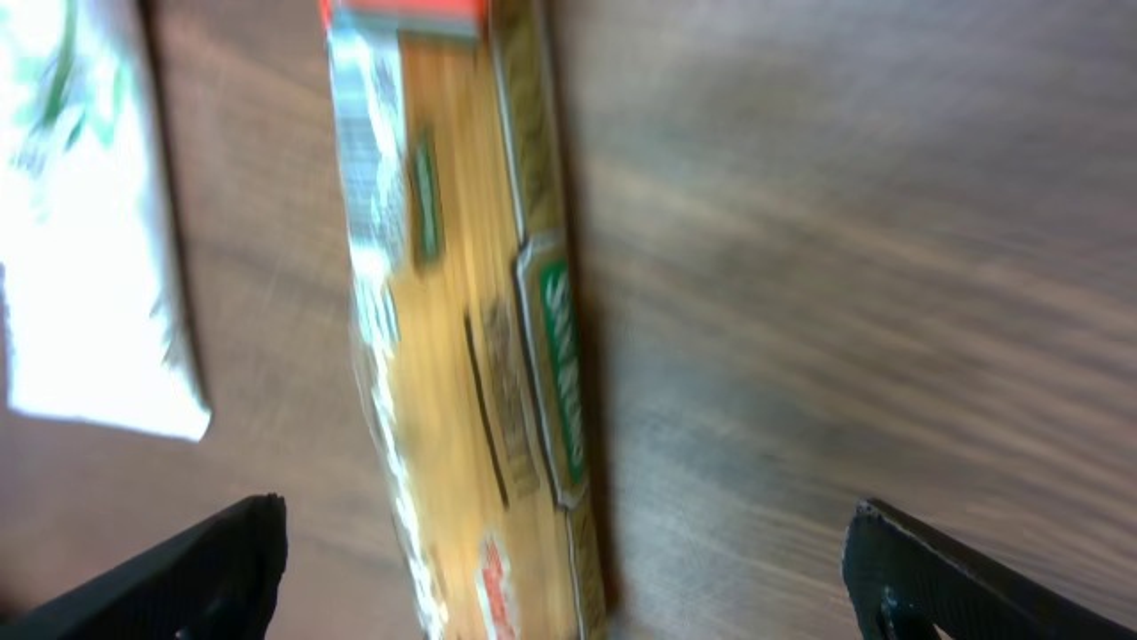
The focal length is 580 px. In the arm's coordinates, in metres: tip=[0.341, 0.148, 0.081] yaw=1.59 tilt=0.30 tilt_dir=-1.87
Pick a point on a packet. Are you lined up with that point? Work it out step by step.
Packet: pixel (468, 370)
Spot straight below the gripper: (647, 340)
Offset right in the image ≈ -0.037 m
Offset up in the image ≈ 0.005 m (measured in the arm's xy plane; from this camera angle, the point appears below the landing spot)
Image right, in the arm's axes = (cos(yaw), sin(yaw)) = (cos(1.59), sin(1.59)) = (-0.019, 1.000)
Image up, in the arm's axes = (-sin(yaw), cos(yaw)) = (-1.000, -0.019)
Move = offset right × image right + offset up × image up = -0.037 × (-0.019, 1.000) + 0.005 × (-1.000, -0.019) = (-0.004, -0.037) m
New position = tip + move = (0.341, 0.148) + (-0.004, -0.037) = (0.337, 0.111) m
Distance to move = √((-0.004)² + (-0.037)²) = 0.037 m
Lined up (within 0.02 m)? 0.037 ≥ 0.02, so no
